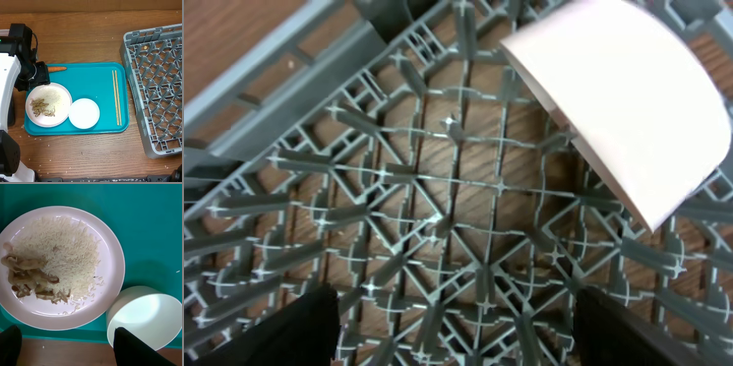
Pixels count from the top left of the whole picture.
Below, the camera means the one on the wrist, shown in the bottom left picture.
Does the direction the gripper faces take it within 30 mm of the rice located at [57, 252]? (Y/N)
=> Y
Horizontal and vertical move so the jaws point at the teal tray located at [148, 225]? Report lengths in mm.
=> Move the gripper 113 mm to the right and 35 mm up.
What's the straight-line gap from fingertip to the white plate located at [113, 270]? Report lengths in mm.
=> About 164 mm from the white plate located at [113, 270].
Sideways move to line up with the beige food scraps located at [30, 277], please. Report lengths in mm.
=> Approximately 50 mm to the left.
